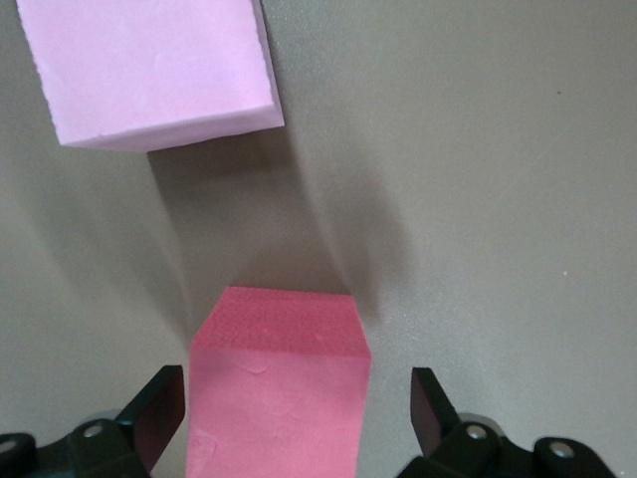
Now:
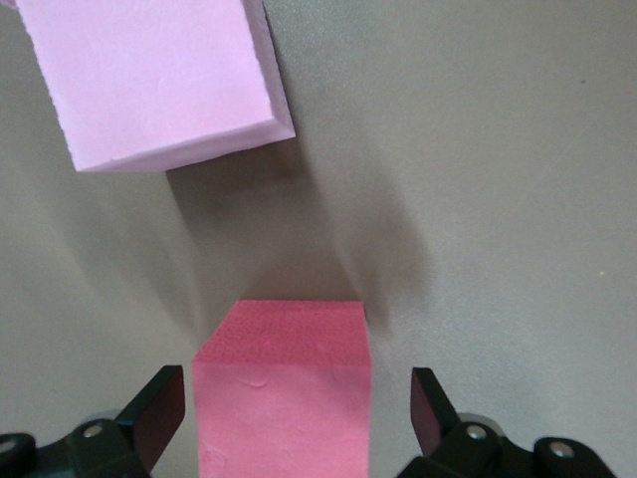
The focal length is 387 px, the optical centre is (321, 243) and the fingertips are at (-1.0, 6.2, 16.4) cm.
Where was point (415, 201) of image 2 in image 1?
[398, 197]
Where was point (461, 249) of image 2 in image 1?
[439, 245]
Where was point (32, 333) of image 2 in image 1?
out of view
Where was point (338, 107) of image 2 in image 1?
[328, 98]
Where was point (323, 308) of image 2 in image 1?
[315, 299]
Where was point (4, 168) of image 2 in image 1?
out of view
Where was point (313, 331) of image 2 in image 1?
[308, 321]
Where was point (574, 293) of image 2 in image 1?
[540, 291]
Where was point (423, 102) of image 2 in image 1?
[411, 100]
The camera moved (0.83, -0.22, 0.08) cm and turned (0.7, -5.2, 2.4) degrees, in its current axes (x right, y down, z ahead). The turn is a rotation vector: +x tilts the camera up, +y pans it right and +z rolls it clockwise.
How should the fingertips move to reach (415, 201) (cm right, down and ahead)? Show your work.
Match in image 1: (398, 197)
Lens distortion: small
Corrected for the turn = (398, 197) rotated by (-0.7, 5.2, -2.4) degrees = (433, 197)
Parallax in x = 433 - 415 = 18 px
Pixels from centre = 433 - 321 = 112 px
Depth = (focal length * move right - pixels from centre * move ahead) / parallax = (387 * 0.83 - 112 * 0.08) / 18 = (321.21 - 8.96) / 18 = 312.25 / 18 = 17.3 cm
Right of the camera = (x - centre x) * depth / focal length = (415 - 321) * 17.3 / 387 = 4.2 cm
Down from the camera = (y - centre y) * depth / focal length = (201 - 243) * 17.3 / 387 = -1.9 cm
From the fingertips = (right, down, depth) - fingertips = (4.2, -1.9, 17.3) - (-1.0, 6.2, 16.4) = (5.2, -8.1, 0.9) cm
Is that point where the fingertips would close? no
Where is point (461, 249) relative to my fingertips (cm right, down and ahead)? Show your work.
Match in image 1: (439, 245)
Lens distortion: small
Corrected for the turn = (439, 245) rotated by (-0.7, 5.2, -2.4) degrees = (479, 244)
Parallax in x = 479 - 461 = 18 px
Pixels from centre = 479 - 321 = 158 px
Depth = (focal length * move right - pixels from centre * move ahead) / parallax = (387 * 0.83 - 158 * 0.08) / 18 = (321.21 - 12.64) / 18 = 308.57 / 18 = 17.1 cm
Right of the camera = (x - centre x) * depth / focal length = (461 - 321) * 17.1 / 387 = 6.2 cm
Down from the camera = (y - centre y) * depth / focal length = (249 - 243) * 17.1 / 387 = 0.3 cm
From the fingertips = (right, down, depth) - fingertips = (6.2, 0.3, 17.1) - (-1.0, 6.2, 16.4) = (7.2, -5.9, 0.7) cm
Is that point where the fingertips would close? no
